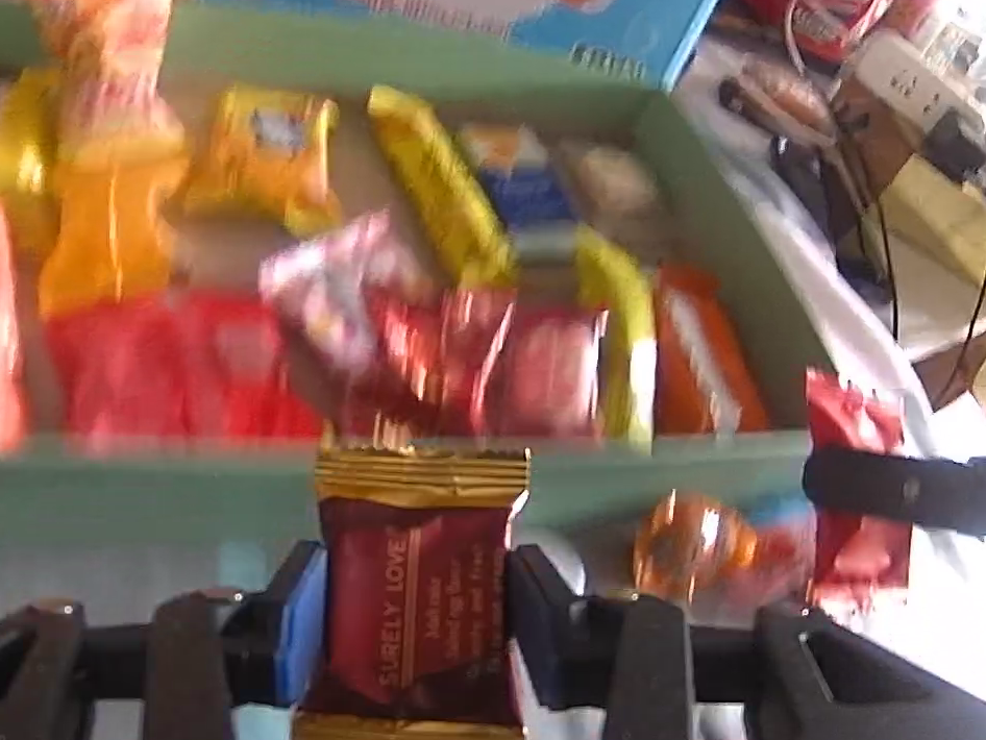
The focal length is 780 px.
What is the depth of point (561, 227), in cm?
35.0
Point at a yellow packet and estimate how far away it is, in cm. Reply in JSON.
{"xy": [472, 248], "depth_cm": 31.1}
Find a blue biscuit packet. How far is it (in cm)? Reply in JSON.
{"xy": [508, 158], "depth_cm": 37.1}
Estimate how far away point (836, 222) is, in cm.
56.1
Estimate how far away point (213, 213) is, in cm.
30.9
